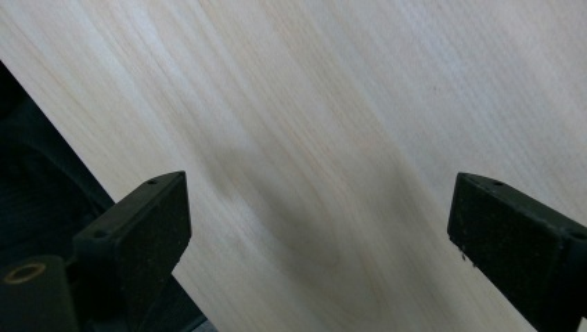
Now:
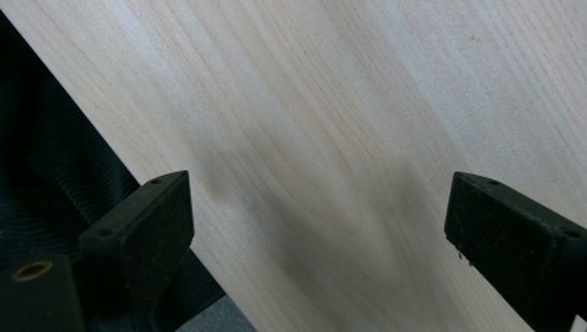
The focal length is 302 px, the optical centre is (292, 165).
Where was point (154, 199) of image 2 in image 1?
on the gripper
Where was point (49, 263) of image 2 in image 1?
on the gripper
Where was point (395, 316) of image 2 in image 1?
out of view
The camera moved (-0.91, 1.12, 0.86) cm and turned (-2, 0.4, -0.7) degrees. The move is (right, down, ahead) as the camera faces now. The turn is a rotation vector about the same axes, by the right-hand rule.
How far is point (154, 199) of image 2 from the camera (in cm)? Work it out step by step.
Same point in image 1: it moves with the camera, so can't triangulate
Depth: about 7.2 cm
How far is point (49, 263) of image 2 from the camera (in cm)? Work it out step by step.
Same point in image 1: it moves with the camera, so can't triangulate
Depth: about 5.7 cm
